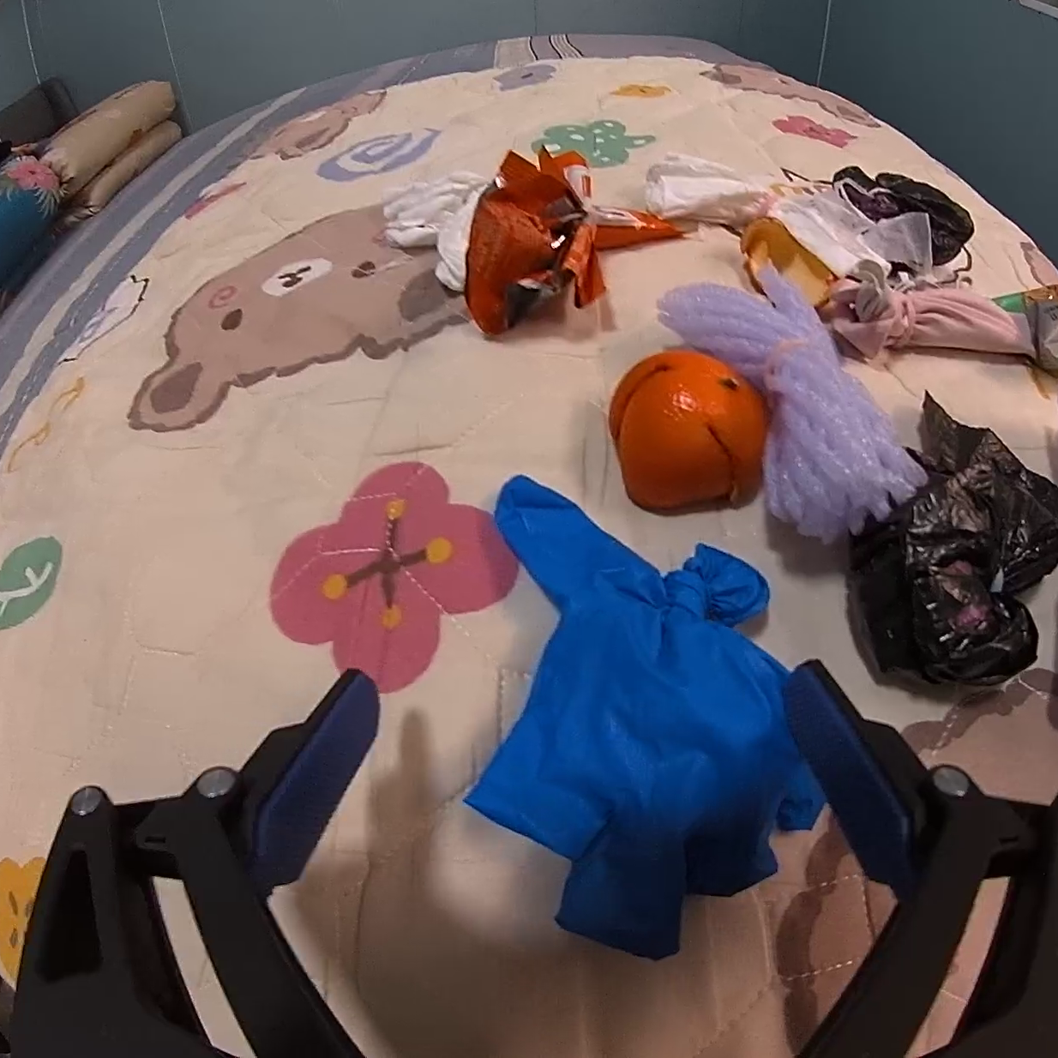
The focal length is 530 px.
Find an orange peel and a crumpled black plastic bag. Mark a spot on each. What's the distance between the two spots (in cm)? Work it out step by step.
Orange peel: at (684, 433), depth ≈ 15.6 cm
Crumpled black plastic bag: at (958, 579), depth ≈ 10.8 cm
Difference across the image ≈ 7.7 cm
Depth difference = 15.6 − 10.8 = 4.8 cm
Distance = √(difference across the image² + depth difference²) = √(7.7² + 4.8²) = 9.1 cm
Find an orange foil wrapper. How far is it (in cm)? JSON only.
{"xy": [530, 244], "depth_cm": 19.7}
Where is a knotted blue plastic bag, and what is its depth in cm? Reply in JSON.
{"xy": [650, 716], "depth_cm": 10.8}
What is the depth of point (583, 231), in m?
0.21
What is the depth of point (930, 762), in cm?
11.3
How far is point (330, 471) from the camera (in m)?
0.18
